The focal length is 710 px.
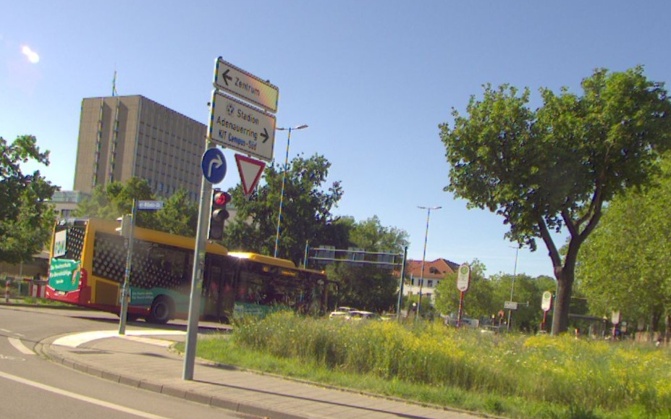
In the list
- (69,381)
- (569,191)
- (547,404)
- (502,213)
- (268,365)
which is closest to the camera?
(69,381)

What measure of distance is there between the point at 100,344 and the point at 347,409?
312 inches

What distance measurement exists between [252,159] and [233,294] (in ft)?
52.1

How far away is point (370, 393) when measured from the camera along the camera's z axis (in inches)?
489

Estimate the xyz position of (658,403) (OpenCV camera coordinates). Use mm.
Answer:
(5313, 3098, 12022)

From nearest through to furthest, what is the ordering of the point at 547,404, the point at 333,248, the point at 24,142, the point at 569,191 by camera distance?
the point at 547,404 → the point at 569,191 → the point at 24,142 → the point at 333,248

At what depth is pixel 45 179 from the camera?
2154 inches

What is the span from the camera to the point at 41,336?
1665cm

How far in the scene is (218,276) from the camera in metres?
26.5

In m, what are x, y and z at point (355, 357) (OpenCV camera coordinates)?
(0.40, 2.91, 14.42)

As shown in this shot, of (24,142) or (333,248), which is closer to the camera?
(24,142)

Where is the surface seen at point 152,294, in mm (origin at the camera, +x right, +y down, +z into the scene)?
(-6386, 2814, 24274)

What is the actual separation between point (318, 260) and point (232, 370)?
60386 mm

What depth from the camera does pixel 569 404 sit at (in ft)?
41.4

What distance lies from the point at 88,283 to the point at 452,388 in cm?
1375

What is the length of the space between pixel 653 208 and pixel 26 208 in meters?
39.7

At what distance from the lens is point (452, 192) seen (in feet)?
90.4

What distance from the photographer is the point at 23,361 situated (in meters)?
12.5

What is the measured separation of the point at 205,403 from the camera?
10.4m

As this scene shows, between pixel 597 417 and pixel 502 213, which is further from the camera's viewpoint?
pixel 502 213

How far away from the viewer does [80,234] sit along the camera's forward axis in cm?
2241

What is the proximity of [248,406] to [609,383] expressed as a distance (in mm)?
6412

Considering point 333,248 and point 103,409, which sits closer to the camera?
point 103,409
